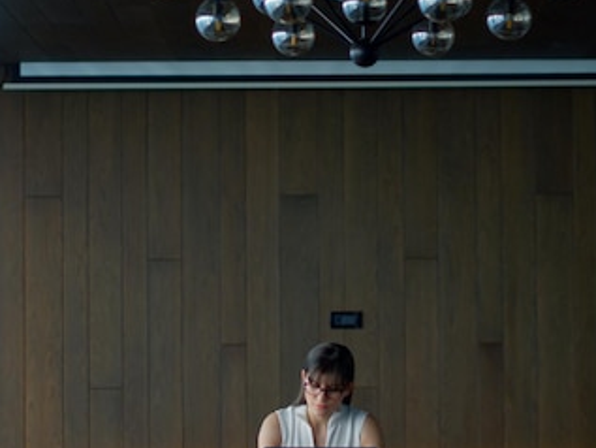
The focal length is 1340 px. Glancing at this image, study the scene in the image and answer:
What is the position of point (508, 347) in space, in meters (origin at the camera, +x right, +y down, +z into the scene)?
(1.25, 0.73, 7.96)

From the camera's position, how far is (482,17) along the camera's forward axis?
7.11 metres

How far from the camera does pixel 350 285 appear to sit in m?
8.02

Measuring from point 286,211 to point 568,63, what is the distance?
1.93 meters

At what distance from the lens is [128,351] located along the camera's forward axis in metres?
8.02

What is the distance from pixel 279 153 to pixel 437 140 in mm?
953

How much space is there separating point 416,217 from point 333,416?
108 inches

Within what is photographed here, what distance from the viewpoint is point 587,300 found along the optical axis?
26.2 feet

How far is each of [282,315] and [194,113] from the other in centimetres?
132

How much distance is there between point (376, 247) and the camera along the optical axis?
8034mm

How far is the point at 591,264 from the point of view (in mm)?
7999

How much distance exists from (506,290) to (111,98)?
8.63 feet

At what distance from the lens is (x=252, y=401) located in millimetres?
7966

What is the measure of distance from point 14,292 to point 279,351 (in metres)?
1.61

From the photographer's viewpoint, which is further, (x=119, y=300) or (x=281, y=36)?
(x=119, y=300)

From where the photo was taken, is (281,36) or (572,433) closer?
(281,36)

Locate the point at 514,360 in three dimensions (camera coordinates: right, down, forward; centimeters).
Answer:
(129, 81, 795)

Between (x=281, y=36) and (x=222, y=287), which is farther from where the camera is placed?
(x=222, y=287)

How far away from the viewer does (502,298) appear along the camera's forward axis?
315 inches

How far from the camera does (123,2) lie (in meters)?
6.82

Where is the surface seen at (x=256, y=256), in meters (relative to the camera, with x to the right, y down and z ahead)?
(-0.25, 0.20, 8.05)
